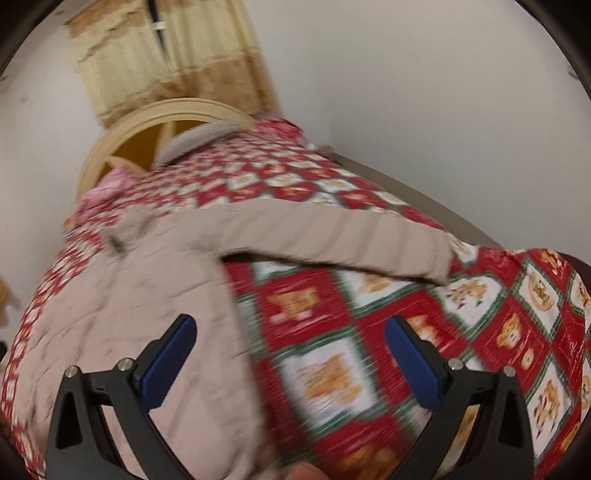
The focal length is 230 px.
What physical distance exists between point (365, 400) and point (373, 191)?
0.390 metres

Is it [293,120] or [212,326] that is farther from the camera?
[293,120]

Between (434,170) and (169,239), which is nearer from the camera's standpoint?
(169,239)

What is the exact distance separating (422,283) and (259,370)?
187mm

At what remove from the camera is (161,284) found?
30.4 centimetres

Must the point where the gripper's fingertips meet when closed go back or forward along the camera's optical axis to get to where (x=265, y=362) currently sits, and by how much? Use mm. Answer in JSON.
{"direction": "forward", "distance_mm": 57}

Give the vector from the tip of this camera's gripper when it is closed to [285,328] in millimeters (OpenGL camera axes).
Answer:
(-4, -39, -82)

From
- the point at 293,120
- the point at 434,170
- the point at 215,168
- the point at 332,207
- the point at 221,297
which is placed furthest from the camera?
the point at 293,120

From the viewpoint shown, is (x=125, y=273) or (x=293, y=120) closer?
(x=125, y=273)

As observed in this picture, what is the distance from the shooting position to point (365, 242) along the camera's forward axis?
0.851 feet

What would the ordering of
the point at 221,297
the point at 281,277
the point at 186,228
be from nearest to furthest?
the point at 221,297 < the point at 281,277 < the point at 186,228

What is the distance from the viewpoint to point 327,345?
18.8 centimetres

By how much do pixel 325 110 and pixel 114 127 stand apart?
1851 millimetres

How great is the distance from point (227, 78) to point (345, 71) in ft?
2.947

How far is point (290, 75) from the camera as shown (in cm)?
148.8

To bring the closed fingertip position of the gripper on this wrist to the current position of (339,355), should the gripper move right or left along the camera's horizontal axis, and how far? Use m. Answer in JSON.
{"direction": "right", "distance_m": 0.043}

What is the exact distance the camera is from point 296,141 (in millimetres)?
1433

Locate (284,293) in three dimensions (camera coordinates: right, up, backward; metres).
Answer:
(-0.005, -0.046, -0.246)

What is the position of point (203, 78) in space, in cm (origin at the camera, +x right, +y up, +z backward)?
(-67.0, 135.6, -128.8)

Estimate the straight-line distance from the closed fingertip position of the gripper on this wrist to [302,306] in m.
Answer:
0.101

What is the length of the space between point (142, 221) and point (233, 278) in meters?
0.366

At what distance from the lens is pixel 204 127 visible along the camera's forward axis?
4.884 ft

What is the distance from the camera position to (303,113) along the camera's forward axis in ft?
5.627

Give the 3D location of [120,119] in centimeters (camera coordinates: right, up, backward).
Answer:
(-138.9, 108.9, -122.4)

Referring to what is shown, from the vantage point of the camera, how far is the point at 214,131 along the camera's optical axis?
1.288 m

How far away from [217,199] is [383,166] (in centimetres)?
135.5

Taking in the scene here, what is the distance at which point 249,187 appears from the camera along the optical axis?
58.8cm
